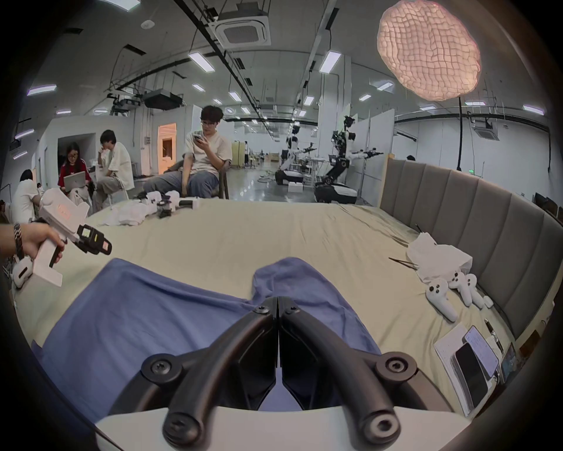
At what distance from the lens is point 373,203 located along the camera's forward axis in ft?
8.92

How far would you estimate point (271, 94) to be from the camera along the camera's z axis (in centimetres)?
614.9

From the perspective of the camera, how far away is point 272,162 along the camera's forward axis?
706.1 cm

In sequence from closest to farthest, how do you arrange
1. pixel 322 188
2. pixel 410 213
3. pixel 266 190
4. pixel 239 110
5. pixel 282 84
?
1. pixel 410 213
2. pixel 322 188
3. pixel 266 190
4. pixel 282 84
5. pixel 239 110

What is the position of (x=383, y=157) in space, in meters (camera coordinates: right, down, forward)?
(1.690, -1.132, 2.290)

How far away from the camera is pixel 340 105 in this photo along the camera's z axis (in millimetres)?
4699

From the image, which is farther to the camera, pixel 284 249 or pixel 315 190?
pixel 315 190

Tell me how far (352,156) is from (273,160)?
537.8 centimetres

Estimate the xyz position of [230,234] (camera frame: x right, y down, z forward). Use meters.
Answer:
(-0.180, 0.029, 0.566)

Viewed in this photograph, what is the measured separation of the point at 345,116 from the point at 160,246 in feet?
9.57

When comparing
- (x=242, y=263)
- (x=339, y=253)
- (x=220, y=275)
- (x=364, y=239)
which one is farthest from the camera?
(x=364, y=239)

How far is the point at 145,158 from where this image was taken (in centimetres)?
528.5

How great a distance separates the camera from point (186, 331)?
0.22 meters

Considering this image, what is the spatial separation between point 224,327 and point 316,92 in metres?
7.61

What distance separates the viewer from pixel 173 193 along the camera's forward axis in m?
0.79

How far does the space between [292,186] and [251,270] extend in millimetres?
3216

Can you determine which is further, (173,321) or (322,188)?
(322,188)

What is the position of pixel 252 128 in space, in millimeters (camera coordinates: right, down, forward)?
(-1373, -4575, 6877)

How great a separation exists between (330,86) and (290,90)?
2.27m

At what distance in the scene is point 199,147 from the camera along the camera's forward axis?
4.071 ft

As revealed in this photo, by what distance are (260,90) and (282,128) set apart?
218.2cm

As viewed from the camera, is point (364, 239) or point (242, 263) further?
point (364, 239)

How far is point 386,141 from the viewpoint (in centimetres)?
214.8
